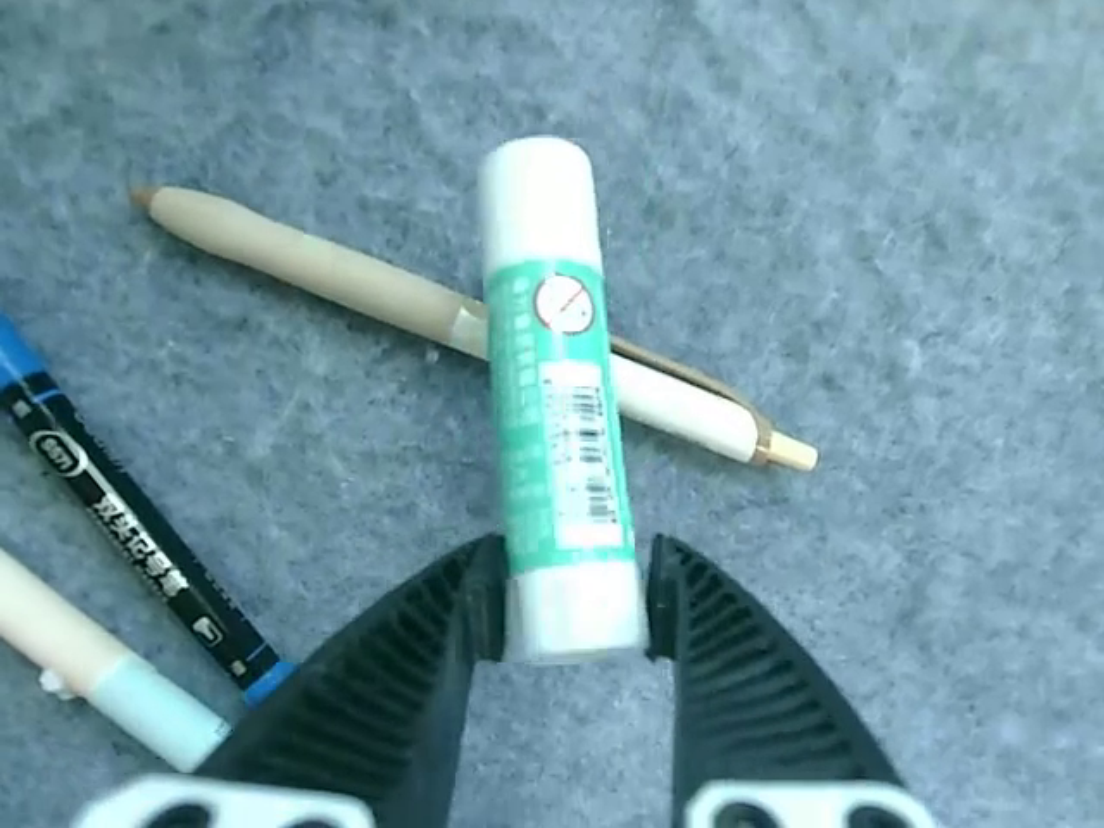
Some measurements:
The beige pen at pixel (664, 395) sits 15 centimeters from the camera.
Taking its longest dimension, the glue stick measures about 8 centimeters.
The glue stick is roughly 2 centimeters across.
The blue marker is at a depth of 15 centimeters.
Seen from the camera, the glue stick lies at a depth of 11 centimeters.
